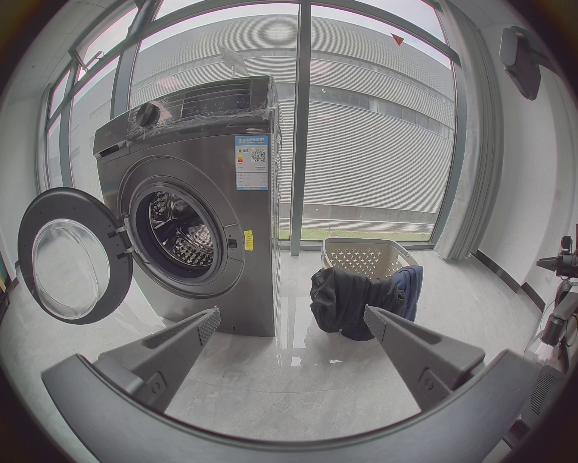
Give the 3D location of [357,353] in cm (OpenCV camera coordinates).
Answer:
(28.5, 50.6, 50.6)

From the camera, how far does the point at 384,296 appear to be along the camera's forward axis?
0.45 meters

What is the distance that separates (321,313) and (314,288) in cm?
9.3

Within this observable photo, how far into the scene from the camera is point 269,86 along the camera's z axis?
22.8cm

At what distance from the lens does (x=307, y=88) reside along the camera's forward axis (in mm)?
693

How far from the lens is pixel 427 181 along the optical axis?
107.1 cm

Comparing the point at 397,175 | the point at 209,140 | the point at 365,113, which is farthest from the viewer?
the point at 397,175

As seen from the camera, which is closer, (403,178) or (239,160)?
(239,160)

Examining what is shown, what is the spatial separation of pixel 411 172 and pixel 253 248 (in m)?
1.39

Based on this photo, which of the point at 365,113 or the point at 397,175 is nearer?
the point at 365,113

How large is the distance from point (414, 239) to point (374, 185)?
31.40 inches

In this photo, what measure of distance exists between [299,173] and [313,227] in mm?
472

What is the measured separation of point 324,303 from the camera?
43.6 centimetres

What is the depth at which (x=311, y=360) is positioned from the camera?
1.621 feet

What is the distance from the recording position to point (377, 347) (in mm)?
518

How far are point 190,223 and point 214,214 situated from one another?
16.84 inches

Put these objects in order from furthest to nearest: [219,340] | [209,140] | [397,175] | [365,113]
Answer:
1. [397,175]
2. [365,113]
3. [219,340]
4. [209,140]

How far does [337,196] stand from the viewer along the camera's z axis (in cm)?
112.8

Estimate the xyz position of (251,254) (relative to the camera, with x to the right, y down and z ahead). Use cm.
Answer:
(-9.1, 6.2, 38.5)

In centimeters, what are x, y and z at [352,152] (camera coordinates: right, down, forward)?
(44.8, -54.1, 98.9)

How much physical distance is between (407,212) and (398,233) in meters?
0.21

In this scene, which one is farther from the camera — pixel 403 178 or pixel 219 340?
pixel 403 178

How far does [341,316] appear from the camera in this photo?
0.46 m
